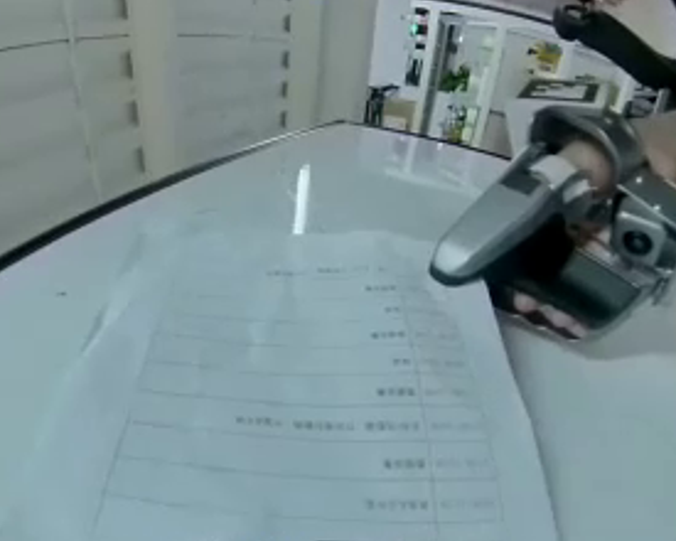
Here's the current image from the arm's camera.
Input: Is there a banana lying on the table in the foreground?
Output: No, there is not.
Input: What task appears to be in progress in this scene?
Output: A hand-held gripper appears to be handling or moving a printed sheet of paper on a table.
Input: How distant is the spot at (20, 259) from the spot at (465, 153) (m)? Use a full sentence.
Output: As the crow flies, the spot at (465, 153) to the spot at (20, 259) is 0.73 m.
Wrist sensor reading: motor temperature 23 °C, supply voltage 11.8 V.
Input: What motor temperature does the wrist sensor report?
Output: The wrist sensor reports a motor temperature of 23 °C.
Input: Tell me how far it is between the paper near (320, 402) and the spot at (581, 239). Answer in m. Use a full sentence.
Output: The 3D distance between the paper near (320, 402) and the spot at (581, 239) comes to 0.19 m.
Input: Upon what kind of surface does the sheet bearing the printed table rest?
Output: On a glossy white tabletop.
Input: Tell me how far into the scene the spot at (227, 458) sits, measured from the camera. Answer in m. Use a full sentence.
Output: The spot at (227, 458) lies at roughly 0.13 m from the camera.
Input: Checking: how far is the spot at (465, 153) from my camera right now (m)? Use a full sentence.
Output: The image puts the spot at (465, 153) at a depth of 0.73 m.
